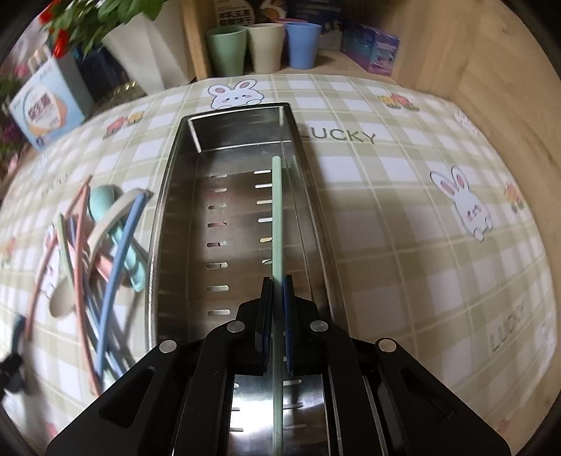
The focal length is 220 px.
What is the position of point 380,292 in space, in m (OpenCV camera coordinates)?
(0.070, 0.040, 0.131)

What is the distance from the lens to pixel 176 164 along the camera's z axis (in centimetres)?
13.8

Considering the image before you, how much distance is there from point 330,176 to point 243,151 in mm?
83

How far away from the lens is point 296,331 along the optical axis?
0.073 meters

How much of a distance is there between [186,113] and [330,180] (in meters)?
0.208

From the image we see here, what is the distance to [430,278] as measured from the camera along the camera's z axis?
134mm

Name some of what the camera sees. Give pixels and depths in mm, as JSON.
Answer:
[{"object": "green chopstick", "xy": [277, 217], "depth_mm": 137}, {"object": "metal tray", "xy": [168, 217], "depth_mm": 120}]

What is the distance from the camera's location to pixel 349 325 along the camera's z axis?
0.402ft

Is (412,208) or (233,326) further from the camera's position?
(412,208)

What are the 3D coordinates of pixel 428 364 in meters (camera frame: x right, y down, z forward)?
(0.107, 0.093, 0.104)

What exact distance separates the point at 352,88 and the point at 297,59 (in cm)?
15.7

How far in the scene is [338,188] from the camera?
171mm

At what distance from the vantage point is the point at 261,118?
17.3cm

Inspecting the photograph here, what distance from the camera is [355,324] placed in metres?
0.122

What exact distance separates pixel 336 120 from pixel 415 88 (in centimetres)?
29.5

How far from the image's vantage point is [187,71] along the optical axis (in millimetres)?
296

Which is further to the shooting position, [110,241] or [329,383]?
[110,241]

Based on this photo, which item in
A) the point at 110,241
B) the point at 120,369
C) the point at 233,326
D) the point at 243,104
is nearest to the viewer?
the point at 233,326
